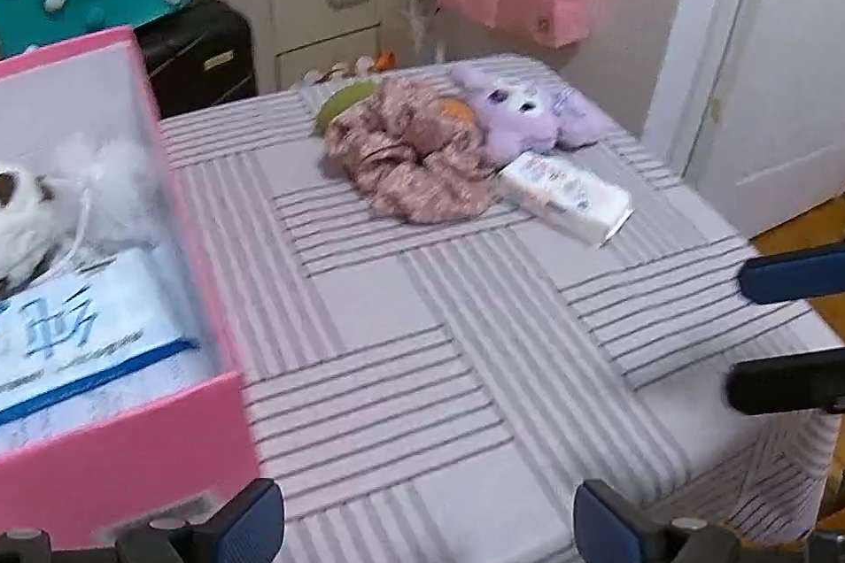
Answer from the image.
- If the robot picked up the pink floral cloth at pixel column 413, row 157 and carried it over to the black suitcase at pixel column 196, row 49, would it move up or down in the image?
- Up.
- i need to know: does the black suitcase at pixel column 196, row 49 go farther from the camera or closer to the camera when it's moved to the purple plush toy?
- Closer.
- Relative to where the black suitcase at pixel column 196, row 49 is, is the pink floral cloth at pixel column 413, row 157 closer to the lens or farther from it?
- Closer.
- which direction does the black suitcase at pixel column 196, row 49 need to be dragged to reach the pink floral cloth at pixel column 413, row 157, right or left?
- Right.
- Is the pink floral cloth at pixel column 413, row 157 narrow enough to fit in a gripper that opens to 10 centimetres? Write 1 for yes and 0 for no.
- 1
- Which direction, right or left, gets the black suitcase at pixel column 196, row 49 over to the purple plush toy?
- Right.
